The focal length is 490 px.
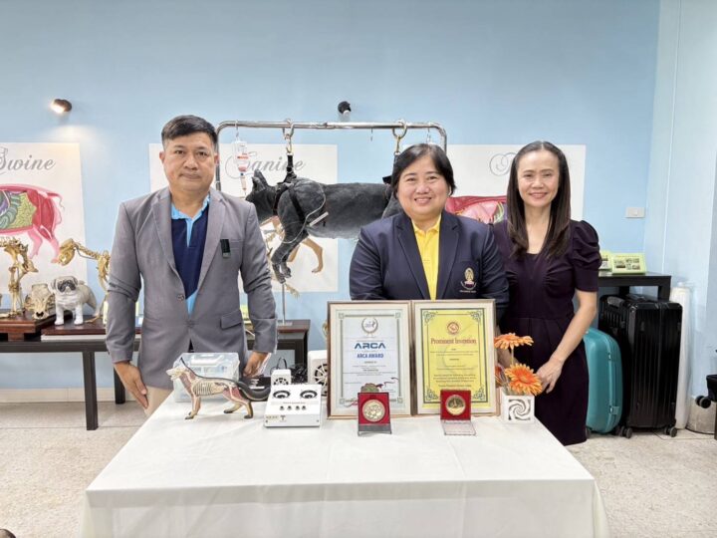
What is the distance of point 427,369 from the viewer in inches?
52.4

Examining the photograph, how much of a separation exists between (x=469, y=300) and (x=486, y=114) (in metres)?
2.47

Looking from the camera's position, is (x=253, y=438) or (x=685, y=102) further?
(x=685, y=102)

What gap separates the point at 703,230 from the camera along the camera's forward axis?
3.12 metres

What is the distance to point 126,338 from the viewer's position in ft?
5.67

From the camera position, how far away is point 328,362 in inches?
51.8

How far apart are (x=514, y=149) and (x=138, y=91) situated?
2636mm

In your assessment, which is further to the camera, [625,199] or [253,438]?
[625,199]

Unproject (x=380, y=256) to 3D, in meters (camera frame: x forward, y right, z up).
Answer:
(1.56, 0.07, 0.04)

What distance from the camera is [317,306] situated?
3559 millimetres

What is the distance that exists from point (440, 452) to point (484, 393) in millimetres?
257

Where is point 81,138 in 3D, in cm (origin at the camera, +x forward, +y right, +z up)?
(339, -191, 90)

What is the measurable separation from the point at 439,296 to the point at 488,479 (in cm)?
59

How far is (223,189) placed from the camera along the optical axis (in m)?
3.45

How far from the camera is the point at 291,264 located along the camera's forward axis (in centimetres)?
350

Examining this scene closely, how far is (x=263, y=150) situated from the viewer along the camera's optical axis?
133 inches

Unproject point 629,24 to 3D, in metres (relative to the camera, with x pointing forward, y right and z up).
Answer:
(3.41, 1.89, 1.70)

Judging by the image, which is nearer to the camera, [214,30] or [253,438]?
[253,438]

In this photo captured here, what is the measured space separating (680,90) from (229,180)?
310cm

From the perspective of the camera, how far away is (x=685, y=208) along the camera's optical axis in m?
3.25

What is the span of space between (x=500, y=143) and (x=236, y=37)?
1958 mm
